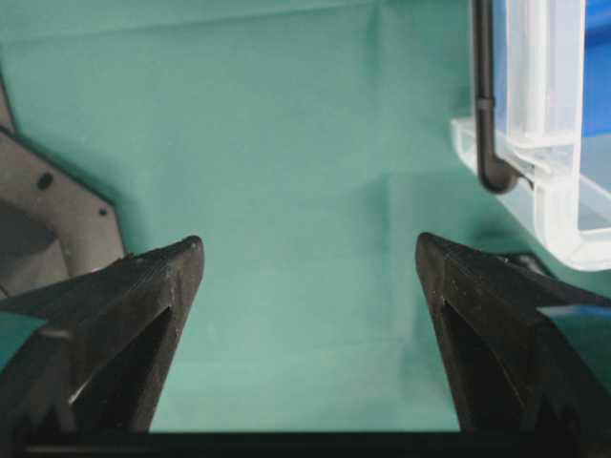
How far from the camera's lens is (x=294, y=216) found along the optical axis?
1.396 ft

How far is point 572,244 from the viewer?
0.864 feet

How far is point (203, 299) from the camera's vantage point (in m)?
0.445

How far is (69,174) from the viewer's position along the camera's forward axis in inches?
15.90

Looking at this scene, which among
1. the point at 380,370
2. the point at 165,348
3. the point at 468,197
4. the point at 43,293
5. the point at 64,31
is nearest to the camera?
the point at 43,293

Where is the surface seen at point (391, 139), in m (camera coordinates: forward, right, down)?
(0.410, 0.064, -0.057)

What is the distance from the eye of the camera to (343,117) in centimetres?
40.3

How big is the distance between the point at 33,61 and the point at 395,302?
0.976 ft

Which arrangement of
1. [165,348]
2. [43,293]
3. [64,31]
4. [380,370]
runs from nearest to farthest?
1. [43,293]
2. [165,348]
3. [64,31]
4. [380,370]

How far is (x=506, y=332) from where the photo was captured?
0.103 meters

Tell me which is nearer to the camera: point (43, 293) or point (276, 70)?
point (43, 293)

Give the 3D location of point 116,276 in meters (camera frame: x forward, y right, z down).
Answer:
(0.125, -0.037, 0.011)

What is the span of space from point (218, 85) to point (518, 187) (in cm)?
19.7

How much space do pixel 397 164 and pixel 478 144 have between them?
0.104 meters

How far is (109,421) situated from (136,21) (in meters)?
0.308

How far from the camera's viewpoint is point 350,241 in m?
0.435

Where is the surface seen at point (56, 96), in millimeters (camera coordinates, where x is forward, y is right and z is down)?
(389, -154, -82)

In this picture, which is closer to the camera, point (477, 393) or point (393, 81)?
point (477, 393)

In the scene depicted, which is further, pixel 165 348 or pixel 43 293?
pixel 165 348

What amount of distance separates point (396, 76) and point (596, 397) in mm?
331

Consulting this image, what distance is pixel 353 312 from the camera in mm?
455

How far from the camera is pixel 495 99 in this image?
0.997ft

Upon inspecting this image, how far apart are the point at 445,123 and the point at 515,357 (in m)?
0.326
